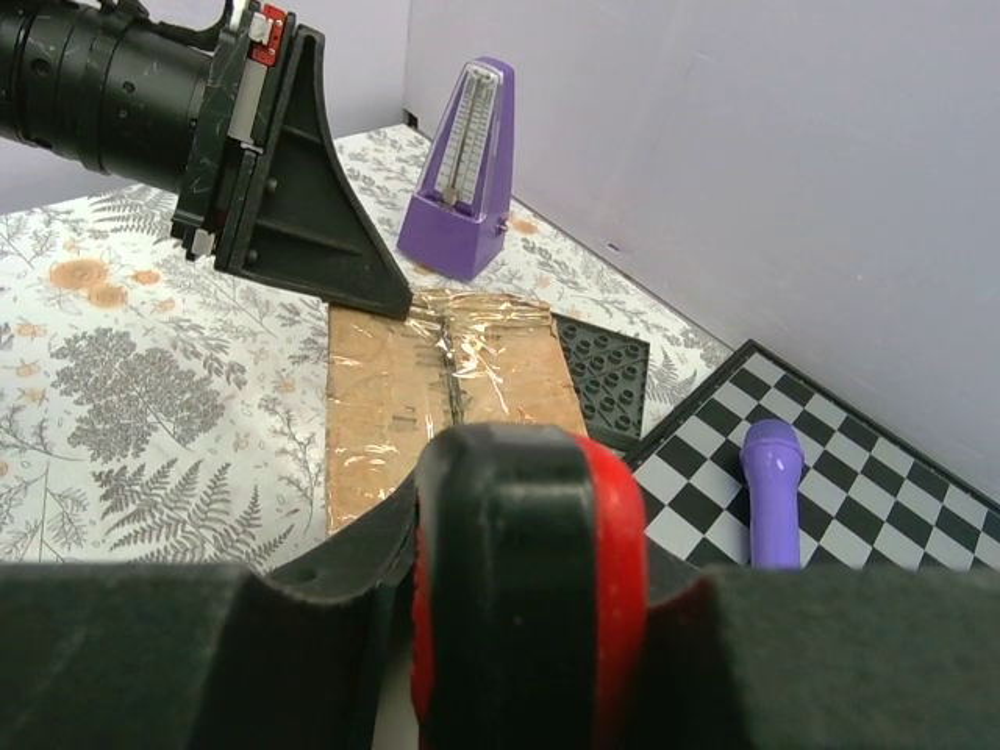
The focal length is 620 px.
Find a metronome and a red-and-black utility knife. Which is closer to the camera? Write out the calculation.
Metronome: at (453, 233), depth ≈ 62.5 cm
Red-and-black utility knife: at (528, 602), depth ≈ 5.5 cm
Compare the depths: 5.5 < 62.5
Closer to the camera: red-and-black utility knife
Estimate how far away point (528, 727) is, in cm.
5.7
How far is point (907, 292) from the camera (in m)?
0.56
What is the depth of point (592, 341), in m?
0.60
